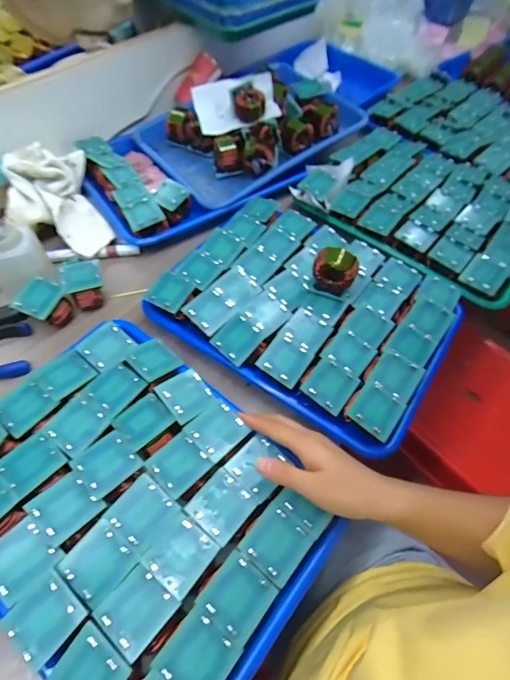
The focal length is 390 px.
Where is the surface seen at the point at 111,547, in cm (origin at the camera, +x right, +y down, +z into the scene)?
(-11.2, 16.2, 30.8)

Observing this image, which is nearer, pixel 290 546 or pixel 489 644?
pixel 489 644

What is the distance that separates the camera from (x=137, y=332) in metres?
0.44

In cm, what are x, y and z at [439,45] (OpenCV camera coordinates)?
(56.0, -89.4, 119.7)

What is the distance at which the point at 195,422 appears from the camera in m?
0.36

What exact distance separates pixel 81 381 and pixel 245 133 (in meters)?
0.48

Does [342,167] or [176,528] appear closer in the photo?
[176,528]

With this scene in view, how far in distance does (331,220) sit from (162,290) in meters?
0.28

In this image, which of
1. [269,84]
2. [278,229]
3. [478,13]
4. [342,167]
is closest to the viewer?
[278,229]

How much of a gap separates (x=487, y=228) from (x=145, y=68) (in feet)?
2.08

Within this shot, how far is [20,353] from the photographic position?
1.566 feet

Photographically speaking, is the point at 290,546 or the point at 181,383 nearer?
the point at 290,546

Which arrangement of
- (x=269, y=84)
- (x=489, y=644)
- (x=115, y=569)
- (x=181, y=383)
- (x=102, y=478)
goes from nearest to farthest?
1. (x=489, y=644)
2. (x=115, y=569)
3. (x=102, y=478)
4. (x=181, y=383)
5. (x=269, y=84)

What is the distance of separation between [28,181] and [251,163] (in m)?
0.32

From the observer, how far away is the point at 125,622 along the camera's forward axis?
0.28 m

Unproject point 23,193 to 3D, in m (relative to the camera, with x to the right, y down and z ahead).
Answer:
(-0.306, -0.193, 0.521)

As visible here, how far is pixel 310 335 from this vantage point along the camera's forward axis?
43.2cm

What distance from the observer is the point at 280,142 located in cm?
66.9

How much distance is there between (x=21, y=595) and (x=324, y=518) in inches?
9.23

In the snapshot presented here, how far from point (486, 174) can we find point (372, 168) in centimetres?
21.2

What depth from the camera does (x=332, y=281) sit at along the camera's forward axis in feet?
1.47

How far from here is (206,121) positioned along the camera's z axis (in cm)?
67.0

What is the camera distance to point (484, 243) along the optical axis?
587 mm
